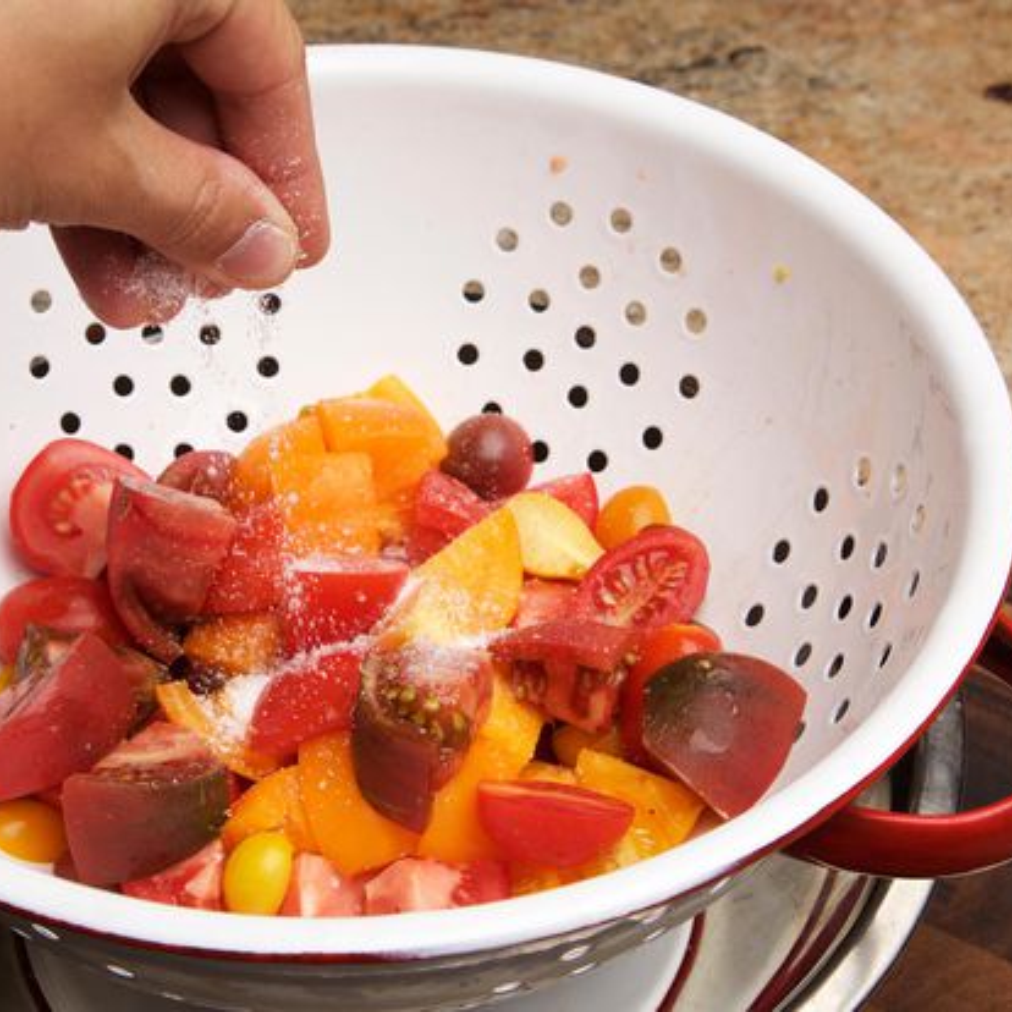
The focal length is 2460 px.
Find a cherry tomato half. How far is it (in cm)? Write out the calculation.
Position in the image: (67, 507)
Endpoints: (45, 573), (86, 443)
Size in the image = √((86 - 45)² + (573 - 443)²) = 136 px
Physical size ≈ 3.1 cm
Depth = focal length · physical size / size in the image = 2460 · 3.1 / 136 = 56.1 cm
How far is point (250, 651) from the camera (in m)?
0.554
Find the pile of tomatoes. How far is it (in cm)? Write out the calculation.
Position in the image: (355, 671)
Endpoints: (3, 671), (803, 693)
Size in the image = √((803 - 3)² + (693 - 671)²) = 800 px
Physical size ≈ 17.1 cm
Depth = focal length · physical size / size in the image = 2460 · 17.1 / 800 = 52.6 cm
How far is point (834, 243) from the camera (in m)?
0.533
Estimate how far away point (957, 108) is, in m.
0.759
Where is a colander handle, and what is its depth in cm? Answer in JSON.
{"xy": [991, 820], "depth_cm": 42.6}
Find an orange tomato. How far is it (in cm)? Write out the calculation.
Position in the image: (345, 810)
Endpoints: (306, 741), (380, 866)
Size in the image = √((380 - 306)² + (866 - 741)²) = 145 px
Physical size ≈ 3.0 cm
Depth = focal length · physical size / size in the image = 2460 · 3.0 / 145 = 50.9 cm
